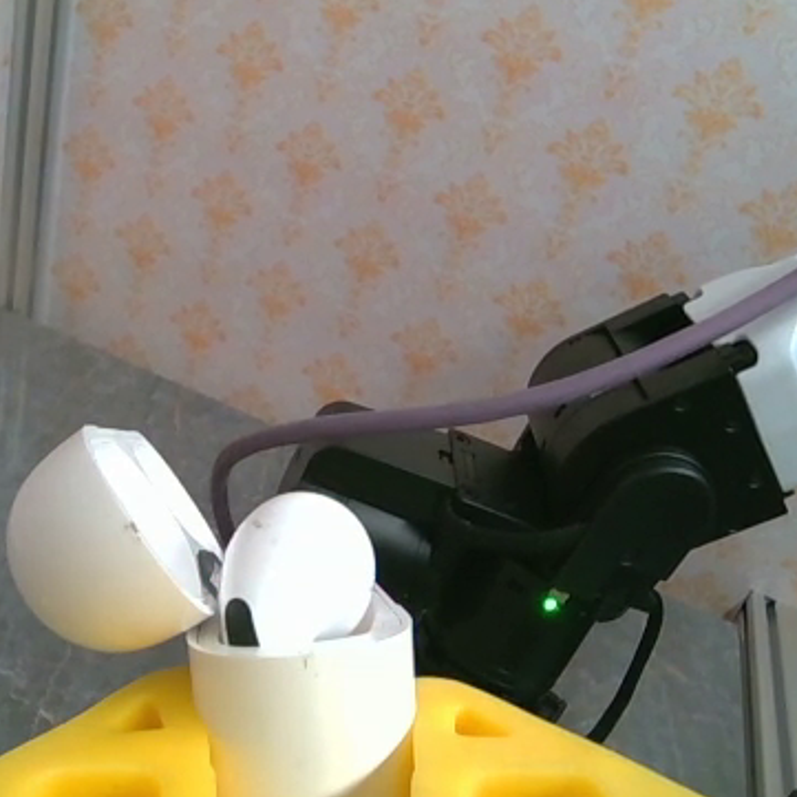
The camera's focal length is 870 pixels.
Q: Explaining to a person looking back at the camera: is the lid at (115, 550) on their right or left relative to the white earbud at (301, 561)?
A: right
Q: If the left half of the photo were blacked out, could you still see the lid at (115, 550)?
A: no
